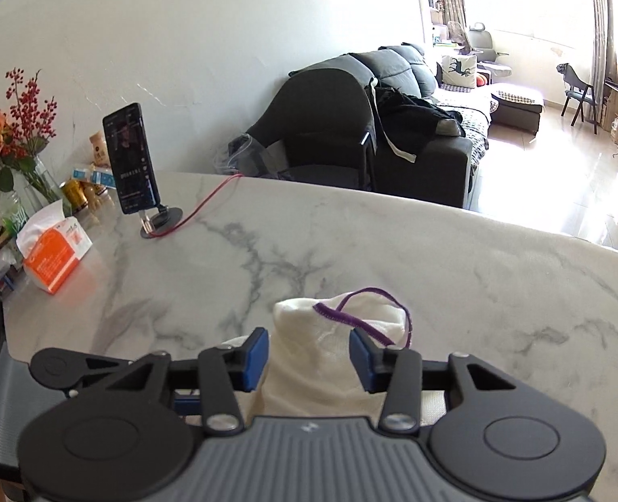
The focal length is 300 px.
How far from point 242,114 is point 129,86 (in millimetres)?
493

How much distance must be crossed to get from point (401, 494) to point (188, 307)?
315 millimetres

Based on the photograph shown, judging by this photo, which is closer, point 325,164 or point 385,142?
point 385,142

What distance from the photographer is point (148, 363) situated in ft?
0.252

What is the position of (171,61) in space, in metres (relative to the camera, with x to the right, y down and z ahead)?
(-0.447, -0.621, 0.761)

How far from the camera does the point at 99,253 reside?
1.463 ft

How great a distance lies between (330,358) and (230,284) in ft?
0.562

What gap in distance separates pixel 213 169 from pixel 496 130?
8.672 ft

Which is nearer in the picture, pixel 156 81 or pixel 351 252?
pixel 351 252

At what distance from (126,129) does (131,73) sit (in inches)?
20.71

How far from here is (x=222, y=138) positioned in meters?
1.046

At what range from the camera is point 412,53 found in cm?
207.4

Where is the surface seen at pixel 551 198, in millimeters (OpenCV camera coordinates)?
(1588, -360, 1475)

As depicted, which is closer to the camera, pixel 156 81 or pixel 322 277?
pixel 322 277

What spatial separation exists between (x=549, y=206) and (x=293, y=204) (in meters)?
1.845

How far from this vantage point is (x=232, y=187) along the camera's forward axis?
0.513 m

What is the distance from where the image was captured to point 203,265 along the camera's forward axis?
36.1 cm

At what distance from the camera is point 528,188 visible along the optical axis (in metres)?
1.585

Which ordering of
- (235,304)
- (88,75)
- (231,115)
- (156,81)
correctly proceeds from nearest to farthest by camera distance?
1. (235,304)
2. (88,75)
3. (156,81)
4. (231,115)

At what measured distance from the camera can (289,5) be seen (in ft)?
3.563

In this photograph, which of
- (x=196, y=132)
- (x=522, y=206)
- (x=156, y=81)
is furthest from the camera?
(x=522, y=206)

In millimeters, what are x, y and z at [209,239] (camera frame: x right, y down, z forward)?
(-138, -17, 404)

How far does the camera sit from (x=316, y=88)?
3.227ft
